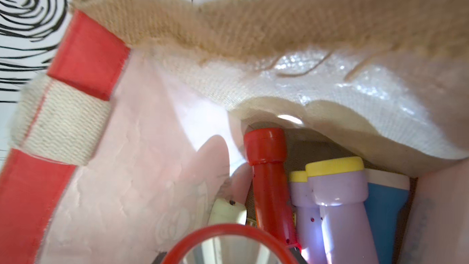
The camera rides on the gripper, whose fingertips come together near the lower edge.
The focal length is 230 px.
distance camera the red flashlight @ (266,149)
Options: 153 mm | 233 mm | 101 mm
Answer:
233 mm
Am I to the right of the red flashlight @ (266,149), meaning I should slide left?
Options: No | Yes
Answer:
No
